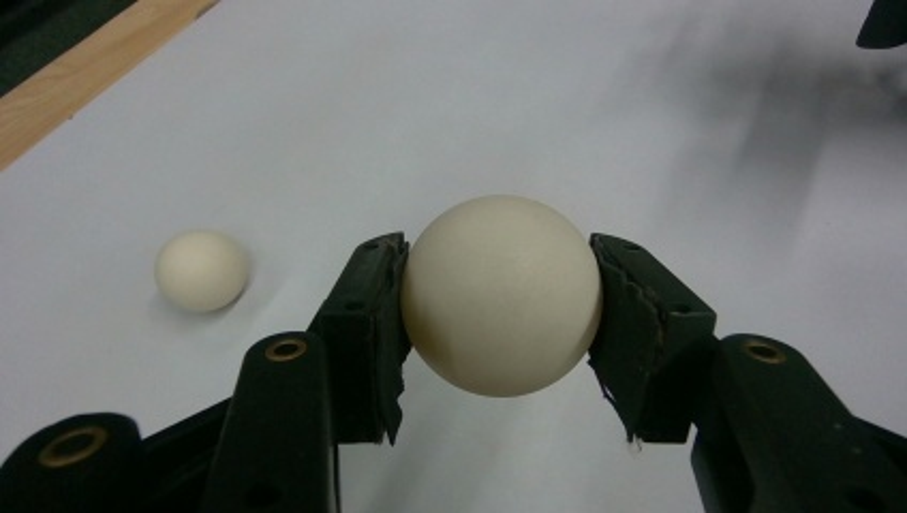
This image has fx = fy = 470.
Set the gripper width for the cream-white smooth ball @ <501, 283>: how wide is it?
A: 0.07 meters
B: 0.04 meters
B
